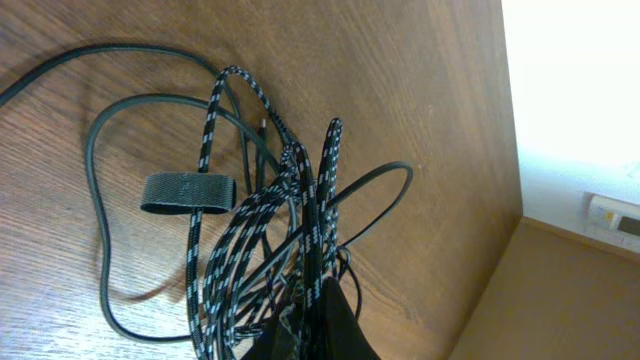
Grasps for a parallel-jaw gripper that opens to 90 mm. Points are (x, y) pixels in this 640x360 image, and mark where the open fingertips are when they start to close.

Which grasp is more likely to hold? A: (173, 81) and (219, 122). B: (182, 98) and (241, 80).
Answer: A

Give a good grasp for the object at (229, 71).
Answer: [[202, 74], [223, 102]]

